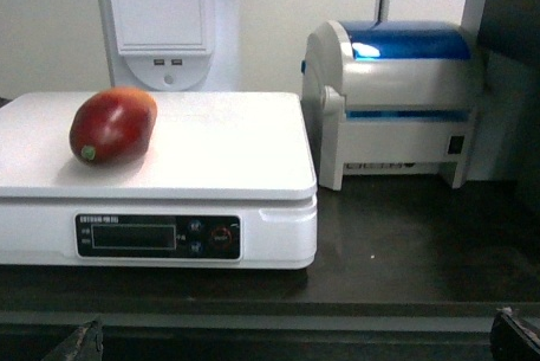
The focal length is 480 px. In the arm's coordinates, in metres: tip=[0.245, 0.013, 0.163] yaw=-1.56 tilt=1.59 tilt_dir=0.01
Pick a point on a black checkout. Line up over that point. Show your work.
Black checkout: pixel (391, 274)
Where the gripper would land: below the image
Offset right in the image ≈ 0.116 m
Offset up in the image ≈ 0.274 m
Image right, in the arm's axes = (cos(yaw), sin(yaw)) = (cos(-1.56), sin(-1.56)) = (0.011, -1.000)
Image up, in the arm's axes = (-sin(yaw), cos(yaw)) = (1.000, 0.011)
Move = offset right × image right + offset up × image up = 0.116 × (0.011, -1.000) + 0.274 × (1.000, 0.011) = (0.275, -0.113) m
Target = tip + move = (0.245, 0.013) + (0.275, -0.113) = (0.520, -0.100) m
Distance to move = √(0.275² + (-0.113)²) = 0.297 m
Lined up already (within 0.02 m)? 0.297 ≥ 0.02, so no
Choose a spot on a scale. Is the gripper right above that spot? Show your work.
Scale: pixel (110, 221)
Where the gripper would land: below the image
Offset right in the image ≈ -0.121 m
Offset up in the image ≈ 0.253 m
Image right, in the arm's axes = (cos(yaw), sin(yaw)) = (cos(-1.56), sin(-1.56)) = (0.011, -1.000)
Image up, in the arm's axes = (-sin(yaw), cos(yaw)) = (1.000, 0.011)
Move = offset right × image right + offset up × image up = -0.121 × (0.011, -1.000) + 0.253 × (1.000, 0.011) = (0.252, 0.124) m
Target = tip + move = (0.245, 0.013) + (0.252, 0.124) = (0.497, 0.137) m
Distance to move = √(0.252² + 0.124²) = 0.281 m
Lined up (within 0.02 m)? 0.281 ≥ 0.02, so no
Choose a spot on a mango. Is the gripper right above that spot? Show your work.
Mango: pixel (110, 126)
Where the gripper would land: below the image
Offset right in the image ≈ -0.119 m
Offset up in the image ≈ 0.279 m
Image right, in the arm's axes = (cos(yaw), sin(yaw)) = (cos(-1.56), sin(-1.56)) = (0.011, -1.000)
Image up, in the arm's axes = (-sin(yaw), cos(yaw)) = (1.000, 0.011)
Move = offset right × image right + offset up × image up = -0.119 × (0.011, -1.000) + 0.279 × (1.000, 0.011) = (0.278, 0.122) m
Target = tip + move = (0.245, 0.013) + (0.278, 0.122) = (0.523, 0.135) m
Distance to move = √(0.278² + 0.122²) = 0.304 m
Lined up (within 0.02 m)? 0.304 ≥ 0.02, so no
